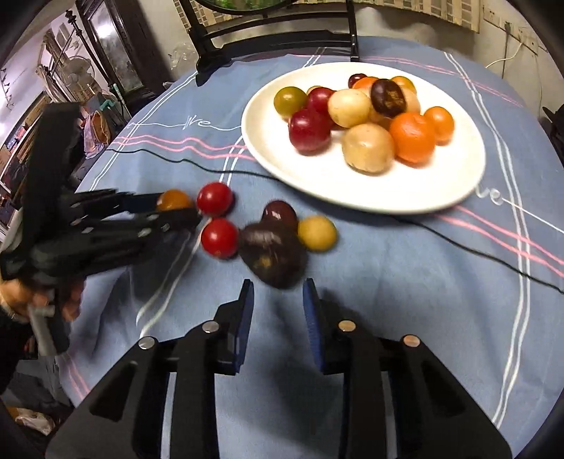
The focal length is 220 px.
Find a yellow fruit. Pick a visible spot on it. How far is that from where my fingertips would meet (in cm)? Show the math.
Where the fingertips would meet: pixel (280, 290), depth ≈ 12.9 cm
Yellow fruit: pixel (316, 230), depth ≈ 14.3 cm
Ahead = object depth - fingertip depth = 14.3 - 12.9 = 1.4 cm
Right of the fingertips ≈ 2.4 cm
Down from the fingertips ≈ -3.7 cm
Total distance = sqrt(ahead^2 + right^2 + down^2) = sqrt(1.4^2 + 2.4^2 + (-3.7)^2) = 4.6 cm
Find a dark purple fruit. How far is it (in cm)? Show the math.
Location: (279, 211)
Opposite edges: (264, 207), (297, 219)
Apparent size = sqrt((297 - 264)^2 + (219 - 207)^2) = 35 px
True size ≈ 2.5 cm
Distance = focal length * true size / apparent size = 220 * 2.5 / 35 = 15.7 cm
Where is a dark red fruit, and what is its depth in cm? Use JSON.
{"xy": [220, 234], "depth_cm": 15.3}
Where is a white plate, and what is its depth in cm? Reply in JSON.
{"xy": [455, 169], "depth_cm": 14.3}
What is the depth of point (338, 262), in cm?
14.7
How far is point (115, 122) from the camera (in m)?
1.336
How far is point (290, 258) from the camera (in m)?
0.131
